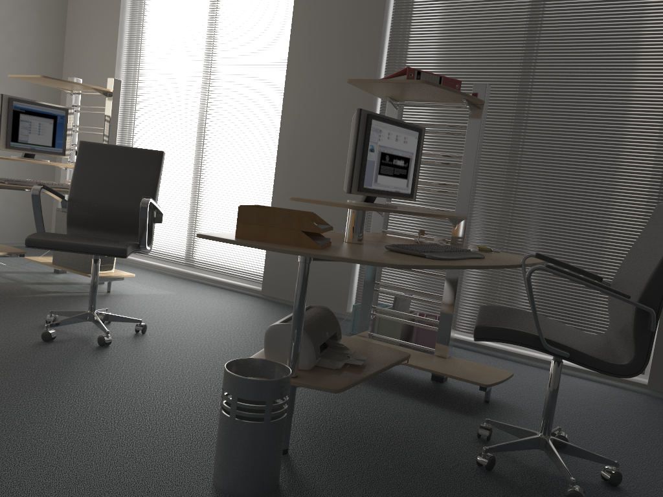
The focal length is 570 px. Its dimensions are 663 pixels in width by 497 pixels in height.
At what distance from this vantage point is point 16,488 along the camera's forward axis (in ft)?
5.32

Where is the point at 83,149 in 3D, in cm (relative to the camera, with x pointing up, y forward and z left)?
(57, 332, 143)

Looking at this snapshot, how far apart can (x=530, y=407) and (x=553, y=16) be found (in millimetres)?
2389

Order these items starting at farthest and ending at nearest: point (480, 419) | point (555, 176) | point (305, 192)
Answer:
1. point (305, 192)
2. point (555, 176)
3. point (480, 419)

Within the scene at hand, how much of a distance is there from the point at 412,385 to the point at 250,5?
3.57 metres

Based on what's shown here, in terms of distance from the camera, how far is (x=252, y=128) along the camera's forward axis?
15.7ft

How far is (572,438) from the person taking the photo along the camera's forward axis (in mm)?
2498

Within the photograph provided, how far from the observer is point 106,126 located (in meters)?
4.31

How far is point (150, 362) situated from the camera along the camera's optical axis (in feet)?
9.19

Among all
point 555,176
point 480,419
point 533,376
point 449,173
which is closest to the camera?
point 480,419

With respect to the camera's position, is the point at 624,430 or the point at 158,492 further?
the point at 624,430

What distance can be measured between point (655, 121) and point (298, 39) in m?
2.57

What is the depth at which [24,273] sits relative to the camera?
4.50 meters

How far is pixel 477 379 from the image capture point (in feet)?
8.92

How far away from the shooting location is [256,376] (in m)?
1.88

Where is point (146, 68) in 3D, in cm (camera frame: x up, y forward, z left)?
(174, 555, 179)

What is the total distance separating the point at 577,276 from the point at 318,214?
273 centimetres

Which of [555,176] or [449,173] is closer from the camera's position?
[555,176]

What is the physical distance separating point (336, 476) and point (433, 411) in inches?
32.7

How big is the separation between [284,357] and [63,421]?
0.83m

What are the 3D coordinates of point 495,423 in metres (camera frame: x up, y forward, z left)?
(-0.72, 2.34, -0.67)

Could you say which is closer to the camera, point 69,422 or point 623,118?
point 69,422

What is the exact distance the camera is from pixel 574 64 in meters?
3.53
